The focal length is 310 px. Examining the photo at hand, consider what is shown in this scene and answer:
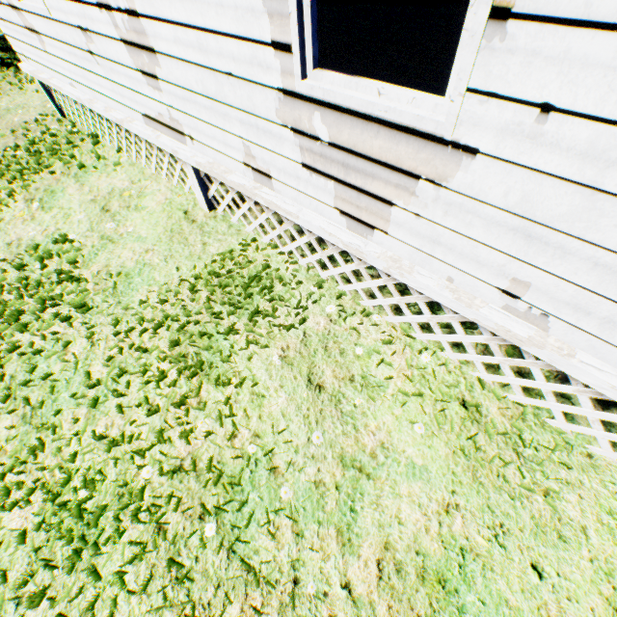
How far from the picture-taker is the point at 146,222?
4.18m

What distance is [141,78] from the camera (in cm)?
316

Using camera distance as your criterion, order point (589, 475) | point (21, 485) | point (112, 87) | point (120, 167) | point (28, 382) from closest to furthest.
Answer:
point (589, 475) → point (21, 485) → point (28, 382) → point (112, 87) → point (120, 167)

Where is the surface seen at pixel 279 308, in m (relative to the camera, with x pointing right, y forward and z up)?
(-0.30, 3.19, 0.00)

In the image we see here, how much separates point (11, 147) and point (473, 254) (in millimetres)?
7847

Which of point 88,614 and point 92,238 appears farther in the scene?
point 92,238

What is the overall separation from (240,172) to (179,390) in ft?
6.97

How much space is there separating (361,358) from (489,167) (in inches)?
71.9

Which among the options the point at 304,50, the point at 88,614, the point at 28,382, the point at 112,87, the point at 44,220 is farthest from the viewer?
the point at 44,220

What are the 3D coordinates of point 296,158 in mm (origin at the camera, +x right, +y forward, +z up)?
(-92, 2344, 1139)

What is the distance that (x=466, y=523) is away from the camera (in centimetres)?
211

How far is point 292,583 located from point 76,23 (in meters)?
5.61

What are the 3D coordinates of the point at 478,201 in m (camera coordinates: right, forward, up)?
(0.89, 1.61, 0.56)

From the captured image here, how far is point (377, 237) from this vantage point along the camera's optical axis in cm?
229

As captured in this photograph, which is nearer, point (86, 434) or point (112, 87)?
point (86, 434)

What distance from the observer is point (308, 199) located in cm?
256

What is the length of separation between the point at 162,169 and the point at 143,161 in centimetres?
30

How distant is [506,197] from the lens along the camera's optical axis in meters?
1.50

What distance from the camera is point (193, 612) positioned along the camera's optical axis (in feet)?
6.24

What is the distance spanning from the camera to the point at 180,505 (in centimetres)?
223

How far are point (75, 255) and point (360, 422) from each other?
3.78 metres

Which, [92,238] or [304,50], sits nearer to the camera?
[304,50]

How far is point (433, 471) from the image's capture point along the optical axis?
2.30 meters
